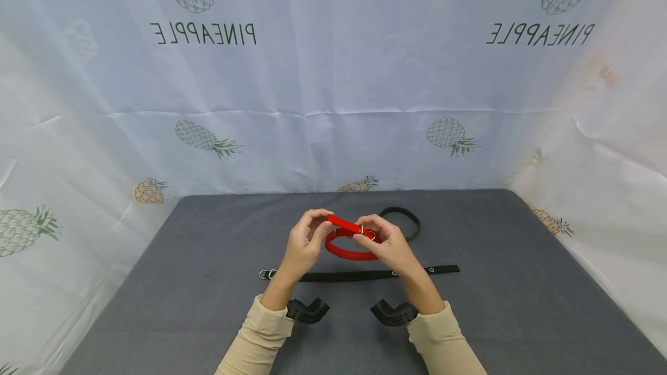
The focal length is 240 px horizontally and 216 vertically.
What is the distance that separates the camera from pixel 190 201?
0.69 metres

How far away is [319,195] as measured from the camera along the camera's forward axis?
2.345 feet

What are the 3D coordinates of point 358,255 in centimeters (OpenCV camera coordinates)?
(4.7, 14.8, 46.9)

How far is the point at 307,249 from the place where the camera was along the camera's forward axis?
1.172ft

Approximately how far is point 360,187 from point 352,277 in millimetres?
288

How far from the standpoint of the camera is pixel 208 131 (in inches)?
22.46

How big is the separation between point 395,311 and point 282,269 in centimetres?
18.0

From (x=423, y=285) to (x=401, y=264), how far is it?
45 mm

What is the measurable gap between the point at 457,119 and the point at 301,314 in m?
0.56

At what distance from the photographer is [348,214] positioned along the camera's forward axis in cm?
64.8

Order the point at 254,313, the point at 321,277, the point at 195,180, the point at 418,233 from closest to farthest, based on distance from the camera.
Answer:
the point at 254,313, the point at 321,277, the point at 418,233, the point at 195,180

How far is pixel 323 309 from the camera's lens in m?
0.38

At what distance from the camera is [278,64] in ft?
1.52

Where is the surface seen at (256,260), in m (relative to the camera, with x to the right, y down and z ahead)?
(-0.181, 0.188, 0.557)

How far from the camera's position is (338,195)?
0.72 meters

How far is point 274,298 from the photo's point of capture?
1.149ft

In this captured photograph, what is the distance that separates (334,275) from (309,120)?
393 millimetres

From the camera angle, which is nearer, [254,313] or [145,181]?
[254,313]

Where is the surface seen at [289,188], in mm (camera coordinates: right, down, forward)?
(-134, 3, 717)

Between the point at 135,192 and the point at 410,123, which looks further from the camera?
the point at 135,192

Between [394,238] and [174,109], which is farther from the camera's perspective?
[174,109]

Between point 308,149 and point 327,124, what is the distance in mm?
83

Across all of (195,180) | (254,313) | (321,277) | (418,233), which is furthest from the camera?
(195,180)
